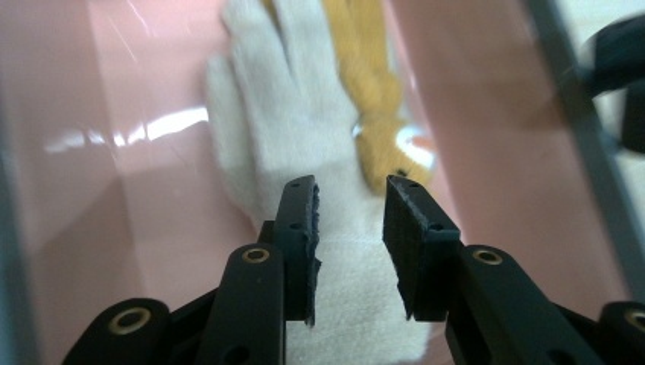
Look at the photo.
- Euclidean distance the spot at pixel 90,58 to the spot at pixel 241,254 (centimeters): 14.7
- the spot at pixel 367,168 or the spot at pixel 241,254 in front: spot at pixel 241,254
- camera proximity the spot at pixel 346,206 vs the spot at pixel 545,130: spot at pixel 346,206
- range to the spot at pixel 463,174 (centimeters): 19.4
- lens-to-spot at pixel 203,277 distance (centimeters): 15.8
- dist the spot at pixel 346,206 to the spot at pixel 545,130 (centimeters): 10.2
